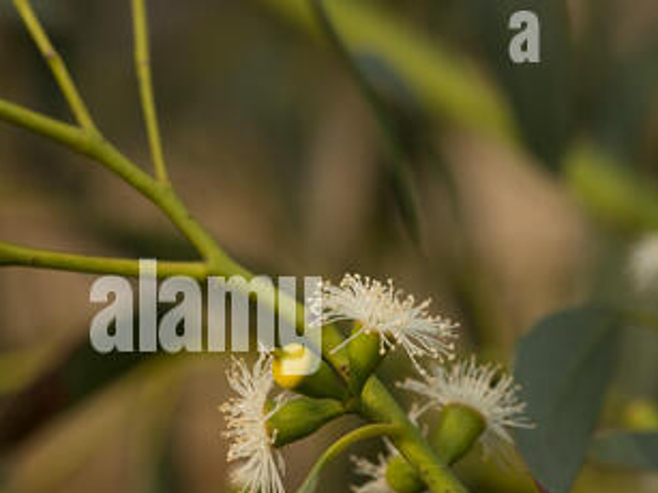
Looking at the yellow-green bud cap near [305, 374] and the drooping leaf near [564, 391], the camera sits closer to the yellow-green bud cap.
